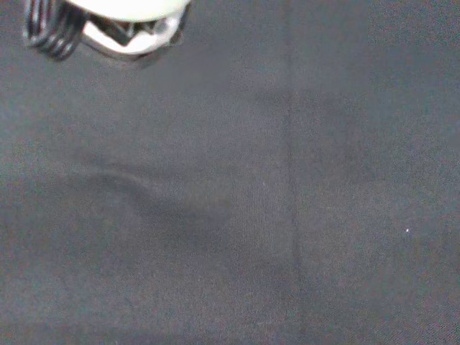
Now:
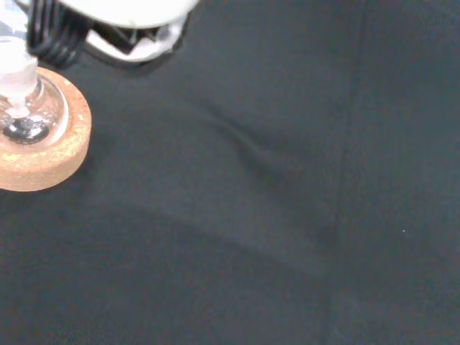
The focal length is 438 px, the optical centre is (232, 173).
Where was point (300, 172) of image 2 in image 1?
[228, 199]
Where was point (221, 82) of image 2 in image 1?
[102, 122]
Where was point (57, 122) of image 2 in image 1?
out of view
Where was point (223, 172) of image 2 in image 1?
[113, 235]
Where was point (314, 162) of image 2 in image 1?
[247, 179]
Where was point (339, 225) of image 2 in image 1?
[301, 253]
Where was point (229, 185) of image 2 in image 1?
[123, 249]
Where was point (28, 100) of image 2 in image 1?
out of view
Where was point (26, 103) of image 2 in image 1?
out of view
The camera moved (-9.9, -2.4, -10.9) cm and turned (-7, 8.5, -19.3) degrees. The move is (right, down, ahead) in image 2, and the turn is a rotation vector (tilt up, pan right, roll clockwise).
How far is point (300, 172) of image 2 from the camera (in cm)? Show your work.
Same point in image 1: (228, 199)
Lens distortion: small
With the camera's turn undone = (228, 199) rotated by (7, -8.5, 19.3) degrees = (164, 133)
Disparity in x = 164 - 300 = -136 px
Pixels from centre = 164 - 232 = -68 px
Depth = (focal length * move right - pixels from centre * move ahead) / disparity = (438 * (-9.9) - (-68) * (-10.9)) / (-136) = (-4336.2 - 741.2) / (-136) = -5077.4 / (-136) = 37.3 cm
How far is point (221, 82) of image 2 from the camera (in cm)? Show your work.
Same point in image 1: (102, 122)
Lens distortion: small
With the camera's turn undone = (102, 122) rotated by (7, -8.5, 19.3) degrees = (60, 8)
Disparity in x = 60 - 221 = -161 px
Pixels from centre = 60 - 232 = -172 px
Depth = (focal length * move right - pixels from centre * move ahead) / disparity = (438 * (-9.9) - (-172) * (-10.9)) / (-161) = (-4336.2 - 1874.8) / (-161) = -6211 / (-161) = 38.6 cm
